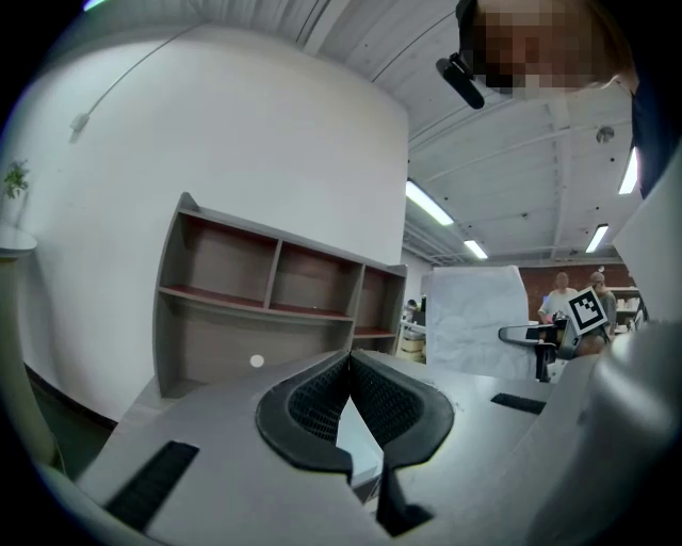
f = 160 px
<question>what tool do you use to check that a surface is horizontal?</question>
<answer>a spirit level</answer>
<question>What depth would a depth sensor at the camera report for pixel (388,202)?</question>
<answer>852 mm</answer>
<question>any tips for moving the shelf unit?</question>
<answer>Hold it by its solid side panels and keep it upright, rather than pulling on the thin dividers.</answer>
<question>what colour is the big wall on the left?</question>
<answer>white</answer>
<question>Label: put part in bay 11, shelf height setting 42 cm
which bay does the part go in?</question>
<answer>bay 11</answer>
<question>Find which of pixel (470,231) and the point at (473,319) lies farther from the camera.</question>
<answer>pixel (470,231)</answer>
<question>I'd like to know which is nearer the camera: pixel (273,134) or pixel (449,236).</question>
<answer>pixel (273,134)</answer>
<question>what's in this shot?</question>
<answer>A wrist or hand-held camera view of black gripper fingers in front of an empty grey shelf unit against a white wall, with people in the workshop behind.</answer>
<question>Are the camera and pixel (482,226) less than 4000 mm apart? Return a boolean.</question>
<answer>true</answer>
